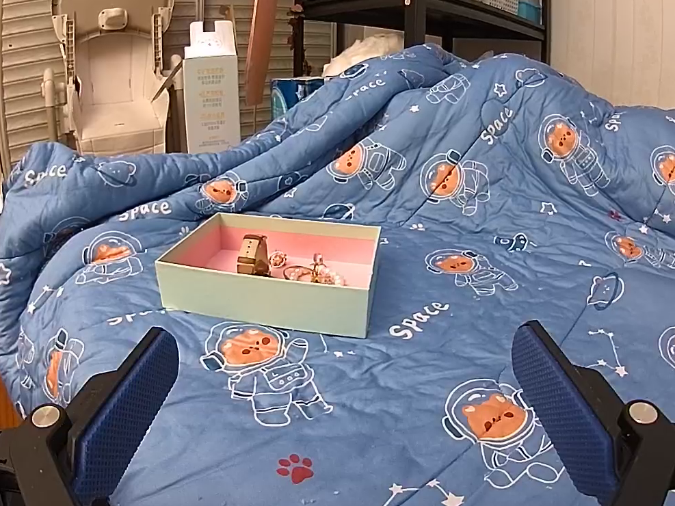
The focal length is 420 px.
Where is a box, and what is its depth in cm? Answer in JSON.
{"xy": [196, 272], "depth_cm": 35.4}
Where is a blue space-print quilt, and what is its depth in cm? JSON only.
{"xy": [382, 482], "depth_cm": 20.5}
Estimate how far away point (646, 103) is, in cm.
113.3
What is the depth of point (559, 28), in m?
1.325
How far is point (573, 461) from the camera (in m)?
0.068
